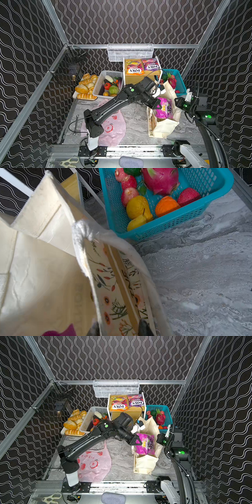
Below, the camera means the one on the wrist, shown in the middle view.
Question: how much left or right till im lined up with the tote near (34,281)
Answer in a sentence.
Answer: Centering the tool tip on the tote near (34,281) calls for a sideways translation of 12.5 cm left.

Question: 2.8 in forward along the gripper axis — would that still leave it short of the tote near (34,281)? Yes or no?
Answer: yes

